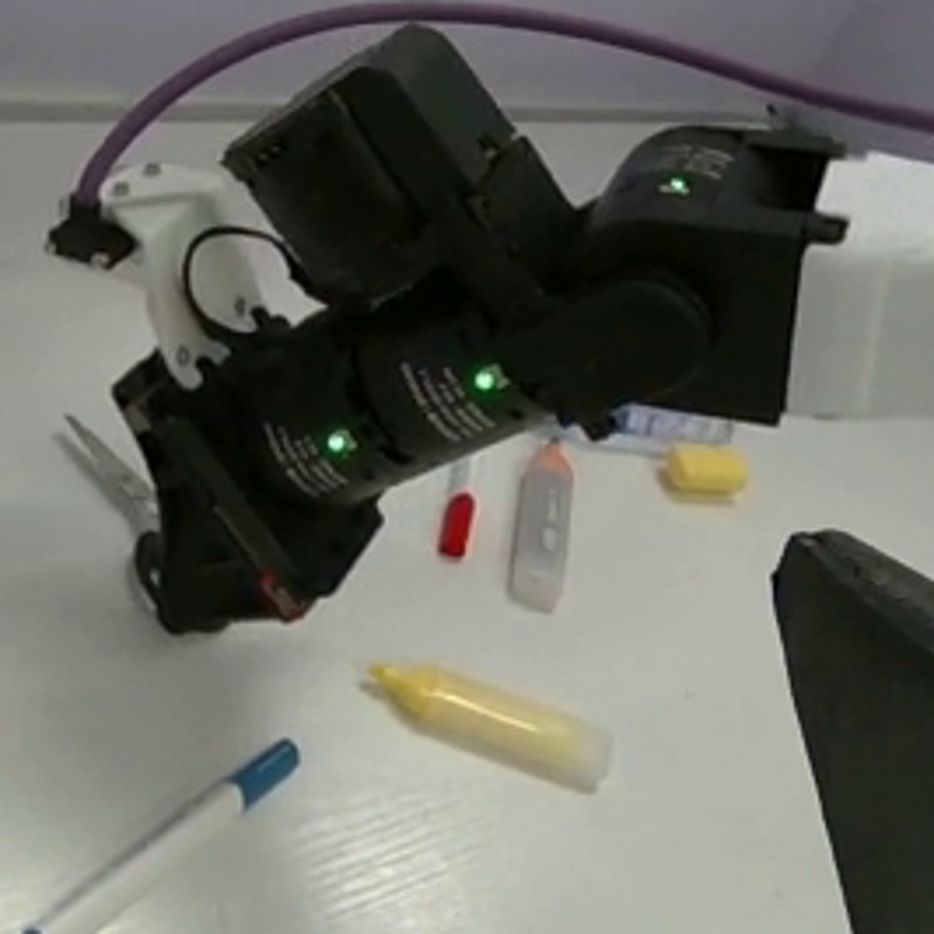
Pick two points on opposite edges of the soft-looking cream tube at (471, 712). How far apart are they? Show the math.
Actual size ≈ 10.3 cm
Endpoints: (368, 674), (611, 765)
Apparent size = √((611 - 368)² + (765 - 674)²) = 259 px
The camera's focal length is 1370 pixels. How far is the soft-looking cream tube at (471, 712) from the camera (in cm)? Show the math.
Distance = focal length × actual size / apparent size = 1370 × 10.3 / 259 = 54.5 cm
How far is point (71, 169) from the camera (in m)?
0.698
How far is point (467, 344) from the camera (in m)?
0.386
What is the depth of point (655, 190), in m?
0.363
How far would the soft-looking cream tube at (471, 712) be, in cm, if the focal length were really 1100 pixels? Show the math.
Distance = focal length × actual size / apparent size = 1100 × 10.3 / 259 = 43.7 cm
